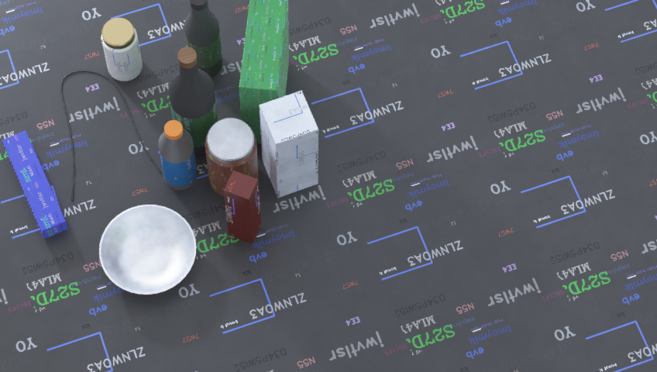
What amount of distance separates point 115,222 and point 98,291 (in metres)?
0.119

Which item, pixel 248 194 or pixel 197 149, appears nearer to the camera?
pixel 248 194

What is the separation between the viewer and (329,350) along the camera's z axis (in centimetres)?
289.5

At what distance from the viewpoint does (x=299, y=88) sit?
3094 mm

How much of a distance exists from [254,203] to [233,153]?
3.54 inches

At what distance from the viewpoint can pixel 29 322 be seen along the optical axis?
2.909 metres

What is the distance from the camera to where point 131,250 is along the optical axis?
2.959 meters

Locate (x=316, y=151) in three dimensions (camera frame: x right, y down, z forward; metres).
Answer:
(-0.020, -0.057, 2.895)

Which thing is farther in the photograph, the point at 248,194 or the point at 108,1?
the point at 108,1

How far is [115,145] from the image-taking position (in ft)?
9.988

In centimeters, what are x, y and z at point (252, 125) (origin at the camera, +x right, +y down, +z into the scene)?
(-13.0, -10.3, 298.5)

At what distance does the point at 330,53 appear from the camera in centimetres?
312.4

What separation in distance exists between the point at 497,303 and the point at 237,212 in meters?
0.463

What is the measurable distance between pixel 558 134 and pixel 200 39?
0.648 metres

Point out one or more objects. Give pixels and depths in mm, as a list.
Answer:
- box [263,59]: 2879 mm

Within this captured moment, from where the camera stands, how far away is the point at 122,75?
3.070 metres

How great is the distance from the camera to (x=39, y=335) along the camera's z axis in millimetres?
2900
